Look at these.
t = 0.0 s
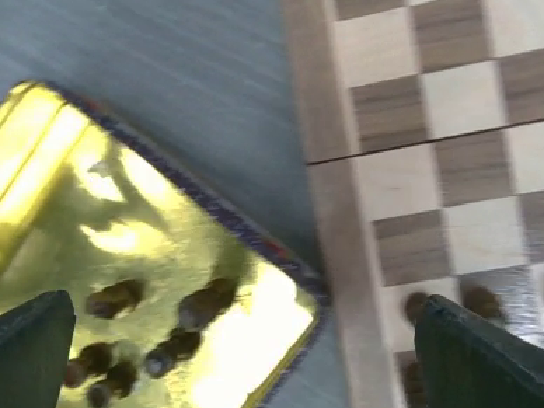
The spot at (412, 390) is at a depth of 26.4cm.
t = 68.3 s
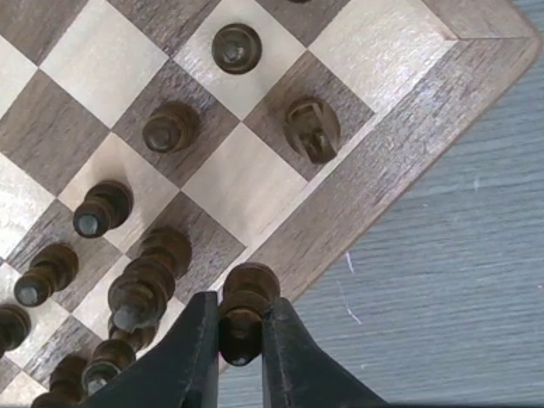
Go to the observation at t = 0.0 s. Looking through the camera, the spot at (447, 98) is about 26.1cm away.
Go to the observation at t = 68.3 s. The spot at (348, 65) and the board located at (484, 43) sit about 4.2cm from each other.
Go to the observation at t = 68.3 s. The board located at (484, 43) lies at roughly 19.2cm from the camera.
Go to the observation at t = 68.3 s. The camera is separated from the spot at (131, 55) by 19.3cm.
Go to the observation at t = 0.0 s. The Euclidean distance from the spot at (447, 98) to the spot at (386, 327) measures 10.1cm.
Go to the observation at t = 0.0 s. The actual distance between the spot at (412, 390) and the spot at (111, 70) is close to 21.2cm.
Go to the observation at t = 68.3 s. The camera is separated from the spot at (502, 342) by 24.0cm.
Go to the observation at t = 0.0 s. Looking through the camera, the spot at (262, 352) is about 29.4cm away.
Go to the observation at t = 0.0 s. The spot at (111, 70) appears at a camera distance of 30.9cm.
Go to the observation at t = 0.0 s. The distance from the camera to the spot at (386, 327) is 26.6cm.
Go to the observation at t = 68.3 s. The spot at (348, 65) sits 19.3cm from the camera.
